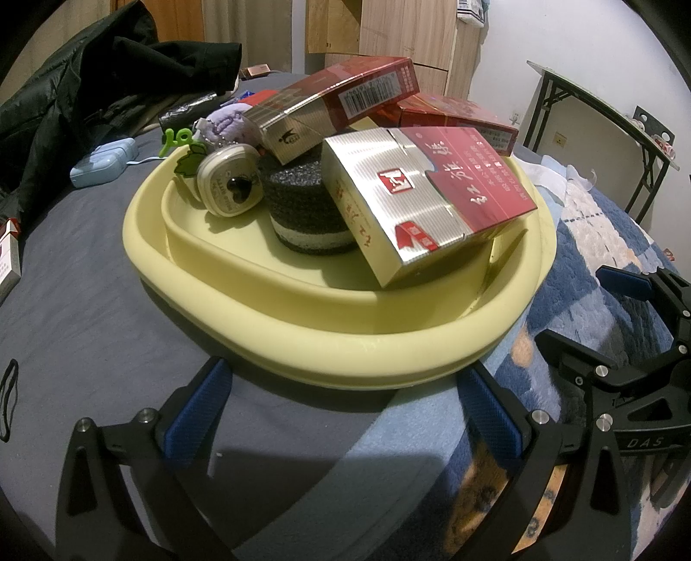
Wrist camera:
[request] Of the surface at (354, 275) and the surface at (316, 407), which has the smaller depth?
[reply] surface at (316, 407)
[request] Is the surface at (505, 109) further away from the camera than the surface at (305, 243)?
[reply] yes
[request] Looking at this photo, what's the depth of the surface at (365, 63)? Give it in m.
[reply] 0.098
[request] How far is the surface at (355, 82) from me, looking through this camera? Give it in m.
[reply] 0.093
